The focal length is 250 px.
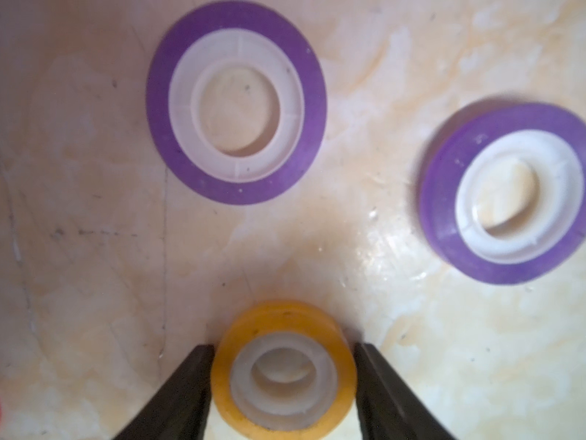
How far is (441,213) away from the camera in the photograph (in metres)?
0.087

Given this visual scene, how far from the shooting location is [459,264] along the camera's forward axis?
9.1 cm

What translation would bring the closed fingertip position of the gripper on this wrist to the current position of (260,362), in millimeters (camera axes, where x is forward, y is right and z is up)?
(1, -8, -3)

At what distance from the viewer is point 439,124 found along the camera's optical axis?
3.26 inches

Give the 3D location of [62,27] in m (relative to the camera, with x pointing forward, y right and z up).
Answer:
(0.071, -0.071, 0.055)

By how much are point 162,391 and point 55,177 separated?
7.5cm

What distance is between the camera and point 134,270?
0.088 m

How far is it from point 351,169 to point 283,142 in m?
0.025

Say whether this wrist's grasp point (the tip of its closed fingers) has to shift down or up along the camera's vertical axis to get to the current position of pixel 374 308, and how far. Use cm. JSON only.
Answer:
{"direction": "up", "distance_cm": 1.8}

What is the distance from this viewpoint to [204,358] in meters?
0.087

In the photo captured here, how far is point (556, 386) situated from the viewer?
0.353 ft

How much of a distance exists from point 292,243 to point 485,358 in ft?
0.294

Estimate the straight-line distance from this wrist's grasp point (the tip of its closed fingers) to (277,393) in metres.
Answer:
0.013

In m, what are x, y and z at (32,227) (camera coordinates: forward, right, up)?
(0.083, -0.093, -0.003)

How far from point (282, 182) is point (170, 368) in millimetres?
83

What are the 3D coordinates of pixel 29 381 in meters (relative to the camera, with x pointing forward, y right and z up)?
(0.095, -0.108, -0.062)

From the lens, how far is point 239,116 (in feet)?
0.259

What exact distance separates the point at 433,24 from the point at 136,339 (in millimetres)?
145

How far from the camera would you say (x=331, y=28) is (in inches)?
2.96

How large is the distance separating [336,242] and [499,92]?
69 mm

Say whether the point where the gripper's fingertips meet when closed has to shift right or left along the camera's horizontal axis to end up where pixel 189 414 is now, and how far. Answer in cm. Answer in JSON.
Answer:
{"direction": "left", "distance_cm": 2.6}

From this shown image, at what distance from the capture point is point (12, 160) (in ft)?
0.254
